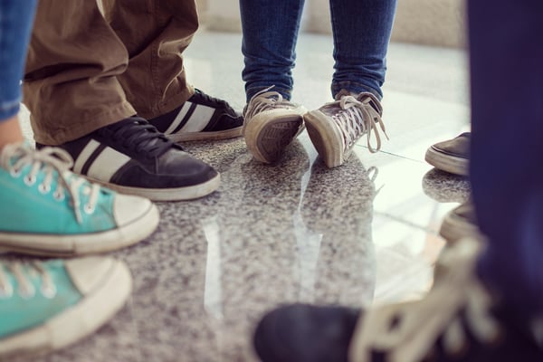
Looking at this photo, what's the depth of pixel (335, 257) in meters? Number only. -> 1.07
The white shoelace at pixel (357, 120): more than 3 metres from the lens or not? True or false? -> false
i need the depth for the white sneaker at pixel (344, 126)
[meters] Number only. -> 1.34
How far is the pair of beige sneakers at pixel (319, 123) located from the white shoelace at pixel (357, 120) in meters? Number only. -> 0.11
